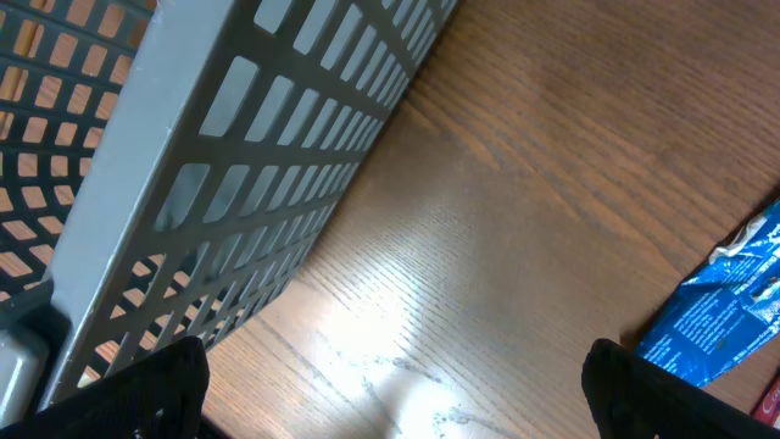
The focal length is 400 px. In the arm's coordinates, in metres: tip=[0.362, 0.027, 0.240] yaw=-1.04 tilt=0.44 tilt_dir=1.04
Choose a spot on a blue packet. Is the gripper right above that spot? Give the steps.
Blue packet: at (719, 321)
Spot straight below the gripper: (459, 239)
Error right in the picture ~ 0.184 m
Error up in the picture ~ -0.049 m
Picture right, in the arm's axes = (cos(yaw), sin(yaw)) = (cos(-1.04), sin(-1.04)) = (0.506, -0.862)
Picture up, in the arm's axes = (-sin(yaw), cos(yaw)) = (0.862, 0.506)
Move = error right * picture right + error up * picture up = 0.184 * (0.506, -0.862) + (-0.049) * (0.862, 0.506) = (0.051, -0.183) m
Target = tip + move = (0.362, 0.027) + (0.051, -0.183) = (0.413, -0.156) m
Length of the move = sqrt(0.051**2 + (-0.183)**2) = 0.190 m
Lined up (within 0.02 m)? 0.190 >= 0.02, so no
